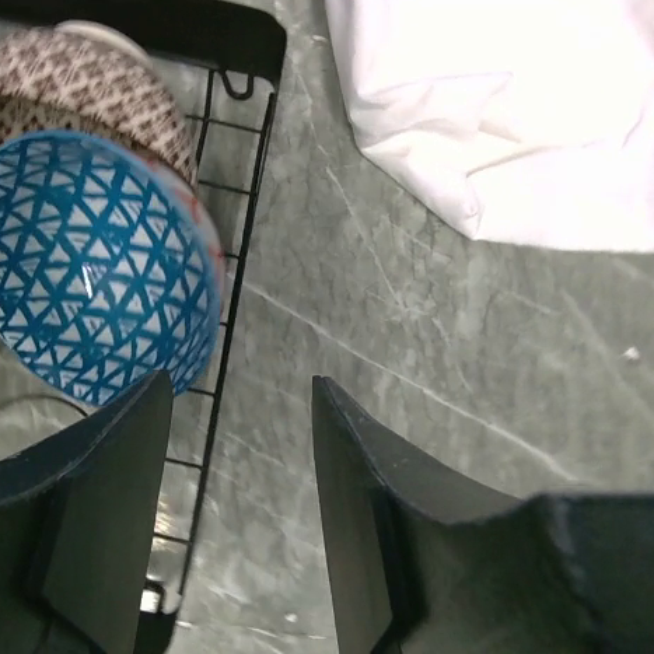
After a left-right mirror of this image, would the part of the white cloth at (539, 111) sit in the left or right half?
left
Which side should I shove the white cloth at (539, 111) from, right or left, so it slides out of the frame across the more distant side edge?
right
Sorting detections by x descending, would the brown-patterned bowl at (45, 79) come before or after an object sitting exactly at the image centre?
after
